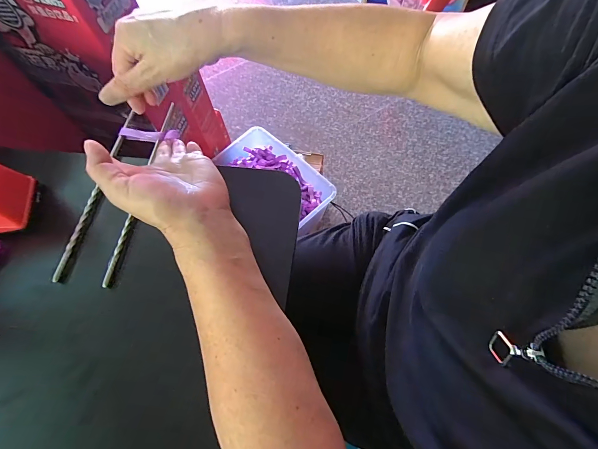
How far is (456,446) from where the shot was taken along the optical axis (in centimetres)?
21.7

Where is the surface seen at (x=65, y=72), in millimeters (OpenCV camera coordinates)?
(-388, -251, 504)

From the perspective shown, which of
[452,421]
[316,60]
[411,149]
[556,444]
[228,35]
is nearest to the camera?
[556,444]

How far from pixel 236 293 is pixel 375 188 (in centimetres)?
105.1

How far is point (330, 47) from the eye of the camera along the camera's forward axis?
293 mm

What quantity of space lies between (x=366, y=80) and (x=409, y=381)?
0.309 m

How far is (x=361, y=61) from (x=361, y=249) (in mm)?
270

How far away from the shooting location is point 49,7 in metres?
0.394

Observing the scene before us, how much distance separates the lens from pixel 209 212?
24.0cm

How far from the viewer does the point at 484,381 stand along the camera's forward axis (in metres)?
0.201

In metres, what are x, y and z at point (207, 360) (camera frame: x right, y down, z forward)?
(-0.064, 0.095, 0.212)

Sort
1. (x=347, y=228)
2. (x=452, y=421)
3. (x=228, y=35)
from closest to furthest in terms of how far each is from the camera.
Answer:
(x=452, y=421)
(x=228, y=35)
(x=347, y=228)

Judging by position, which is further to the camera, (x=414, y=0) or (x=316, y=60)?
(x=414, y=0)

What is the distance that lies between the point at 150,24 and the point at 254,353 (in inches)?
10.86

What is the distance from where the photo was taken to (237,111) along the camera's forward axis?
1.386 meters

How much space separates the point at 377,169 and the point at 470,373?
108.5cm

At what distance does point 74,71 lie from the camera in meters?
0.496

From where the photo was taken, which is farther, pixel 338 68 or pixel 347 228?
pixel 347 228

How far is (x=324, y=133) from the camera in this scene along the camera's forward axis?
4.280ft

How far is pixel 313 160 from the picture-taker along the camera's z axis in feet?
3.018

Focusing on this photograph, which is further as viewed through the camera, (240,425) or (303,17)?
(303,17)

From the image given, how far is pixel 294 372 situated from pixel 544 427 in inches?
5.64

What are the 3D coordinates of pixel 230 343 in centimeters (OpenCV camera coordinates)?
(-4.6, 8.0, 20.5)
